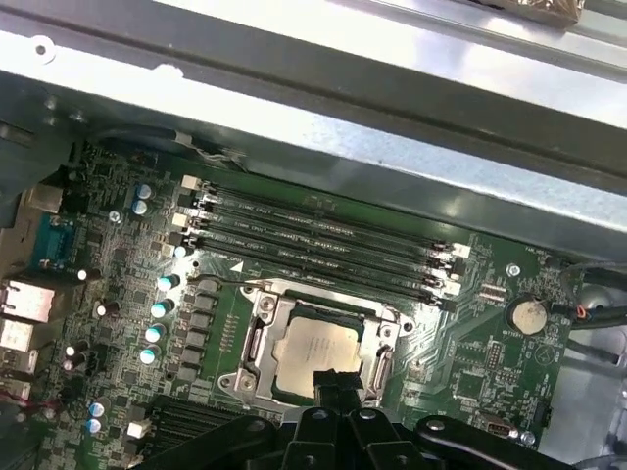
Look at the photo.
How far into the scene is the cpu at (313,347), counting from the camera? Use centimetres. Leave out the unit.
21.8
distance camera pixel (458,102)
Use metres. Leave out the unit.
0.072
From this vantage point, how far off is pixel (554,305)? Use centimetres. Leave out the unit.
23.0
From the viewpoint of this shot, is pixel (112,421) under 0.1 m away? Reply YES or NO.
NO
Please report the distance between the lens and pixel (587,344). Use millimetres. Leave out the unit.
248
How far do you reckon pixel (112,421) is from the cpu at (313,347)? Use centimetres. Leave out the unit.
12.7
